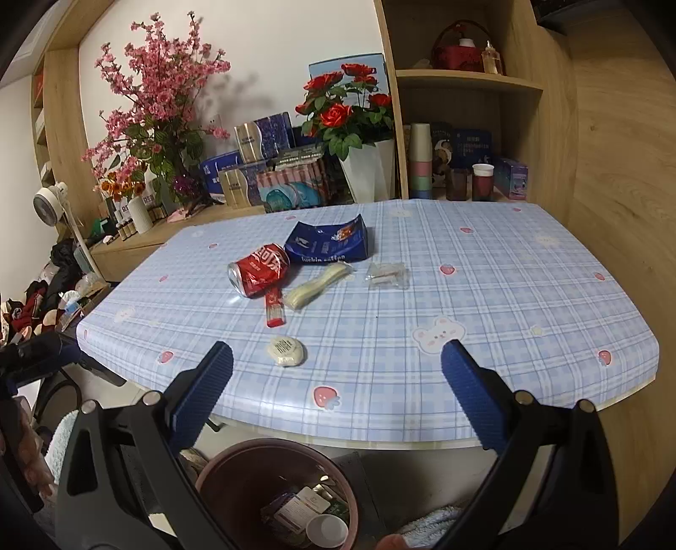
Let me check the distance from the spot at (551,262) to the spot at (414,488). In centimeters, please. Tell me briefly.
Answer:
Measured point to point, the spot at (551,262) and the spot at (414,488) are 61.1cm apart.
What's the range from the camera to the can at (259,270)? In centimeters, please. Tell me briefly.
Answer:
Along the camera's viewing axis, the can at (259,270) is 41.9cm out.
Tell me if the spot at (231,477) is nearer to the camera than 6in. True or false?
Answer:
false
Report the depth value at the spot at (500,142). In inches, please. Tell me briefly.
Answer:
Relative to the camera, the spot at (500,142) sits at a depth of 30.4in.
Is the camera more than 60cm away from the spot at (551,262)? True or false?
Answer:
false
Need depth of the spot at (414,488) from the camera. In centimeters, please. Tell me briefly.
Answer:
The z-distance from the camera to the spot at (414,488) is 46.9cm.
